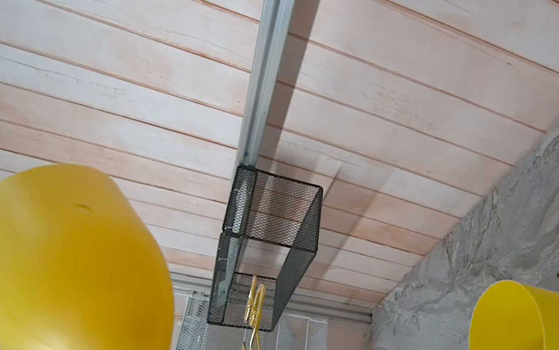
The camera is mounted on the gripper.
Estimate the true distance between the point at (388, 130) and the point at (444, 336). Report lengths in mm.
339 mm
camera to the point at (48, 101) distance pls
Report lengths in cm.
66 cm
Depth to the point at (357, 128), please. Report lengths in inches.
24 in
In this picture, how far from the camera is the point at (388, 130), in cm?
59 cm
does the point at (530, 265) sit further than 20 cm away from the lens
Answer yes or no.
Yes
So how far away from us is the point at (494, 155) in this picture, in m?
0.57 m
